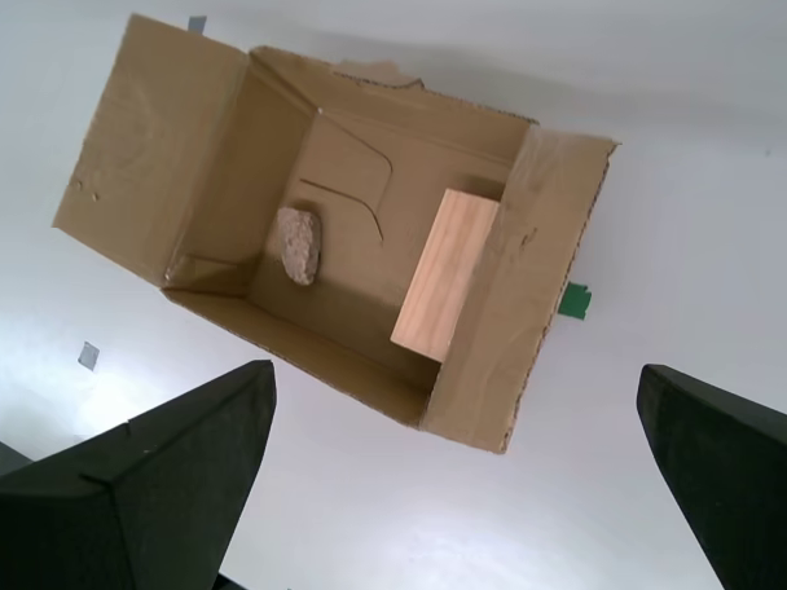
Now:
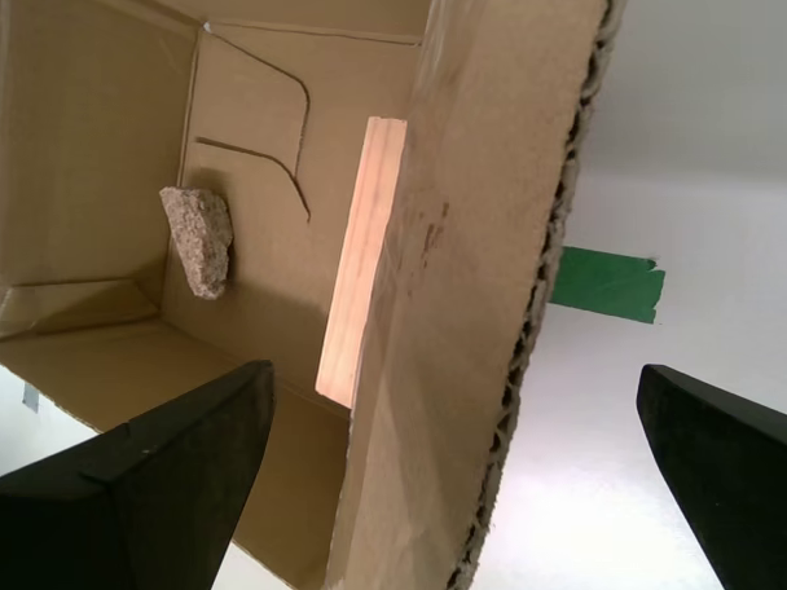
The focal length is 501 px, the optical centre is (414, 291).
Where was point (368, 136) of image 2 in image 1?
[444, 198]
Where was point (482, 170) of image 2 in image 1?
[554, 219]
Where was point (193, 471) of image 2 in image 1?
on the gripper
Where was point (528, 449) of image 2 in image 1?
hidden
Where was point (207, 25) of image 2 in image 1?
[321, 109]
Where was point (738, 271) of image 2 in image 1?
[627, 295]
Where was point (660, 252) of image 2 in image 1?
[591, 283]
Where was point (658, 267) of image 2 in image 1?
[588, 290]
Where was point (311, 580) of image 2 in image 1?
[410, 422]
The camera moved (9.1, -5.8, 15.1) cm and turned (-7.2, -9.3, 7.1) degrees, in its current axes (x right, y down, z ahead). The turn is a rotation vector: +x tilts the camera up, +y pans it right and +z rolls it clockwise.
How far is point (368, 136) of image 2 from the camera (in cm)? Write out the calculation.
In image 1: (444, 198)
Lens distortion: small
Without the rotation = (444, 198) rotated by (7.2, 9.3, -7.1) degrees = (513, 120)
Shift in x = 513 - 368 = 145 px
Pixels from centre = 513 - 414 = 99 px
Depth = (focal length * move right - pixels from centre * move ahead) / shift = (501 * 9.1 - 99 * 15.1) / 145 = (4559.1 - 1494.9) / 145 = 3064.2 / 145 = 21.1 cm
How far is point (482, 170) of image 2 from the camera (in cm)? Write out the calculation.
In image 1: (554, 219)
Lens distortion: small
Without the rotation = (554, 219) rotated by (7.2, 9.3, -7.1) degrees = (637, 123)
Shift in x = 637 - 482 = 155 px
Pixels from centre = 637 - 414 = 223 px
Depth = (focal length * move right - pixels from centre * move ahead) / shift = (501 * 9.1 - 223 * 15.1) / 155 = (4559.1 - 3367.3) / 155 = 1191.8 / 155 = 7.7 cm
